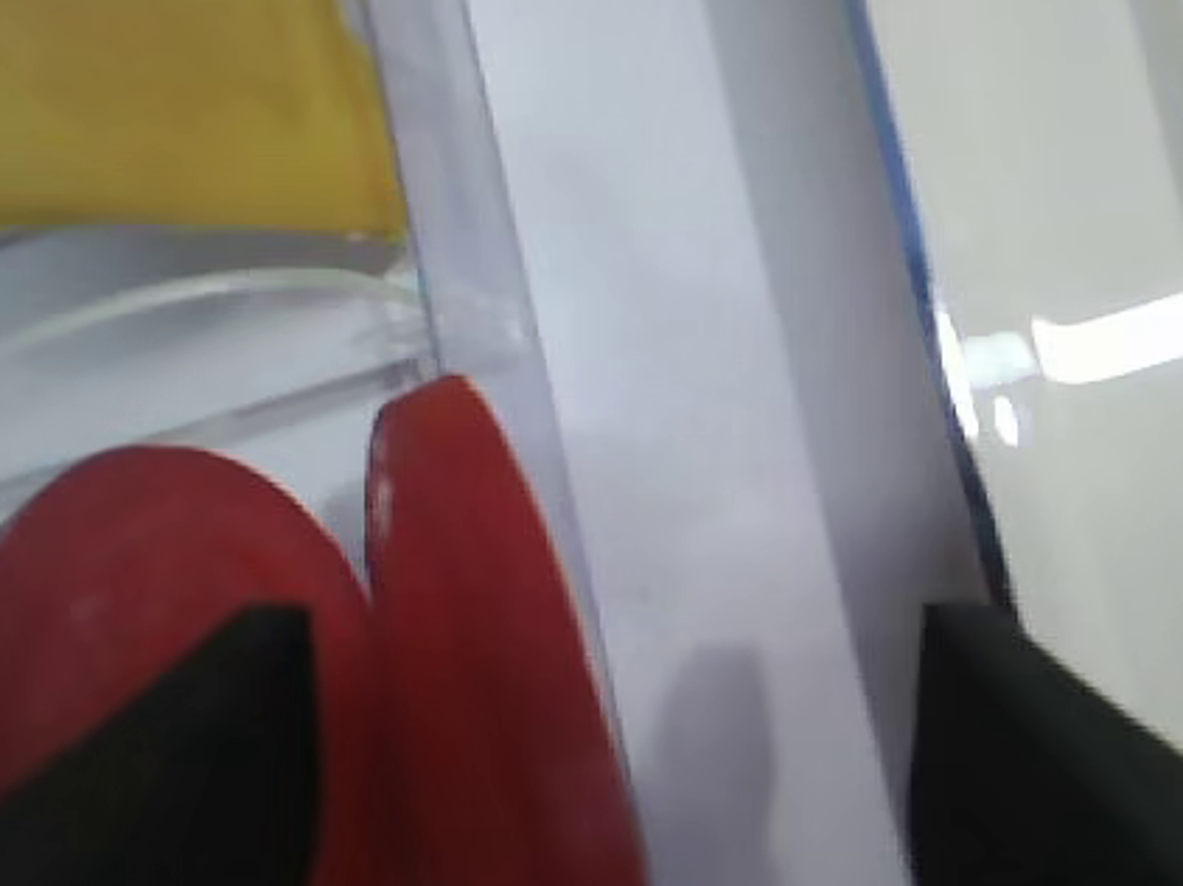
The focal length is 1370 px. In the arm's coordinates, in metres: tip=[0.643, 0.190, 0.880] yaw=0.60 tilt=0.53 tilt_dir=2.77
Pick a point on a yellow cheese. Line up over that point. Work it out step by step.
Yellow cheese: pixel (23, 4)
Where the gripper would land: (747, 631)
Error right in the image ≈ -0.065 m
Error up in the image ≈ 0.070 m
Image right, in the arm's axes = (cos(yaw), sin(yaw)) = (cos(0.60), sin(0.60)) = (0.825, 0.565)
Image up, in the arm's axes = (-sin(yaw), cos(yaw)) = (-0.565, 0.825)
Move = error right · image right + error up · image up = -0.065 · (0.825, 0.565) + 0.070 · (-0.565, 0.825) = (-0.093, 0.021) m
Target = tip + move = (0.643, 0.190) + (-0.093, 0.021) = (0.550, 0.211) m
Length of the move = √((-0.093)² + 0.021²) = 0.095 m
Lined up before the move (within 0.02 m)? 0.095 ≥ 0.02, so no
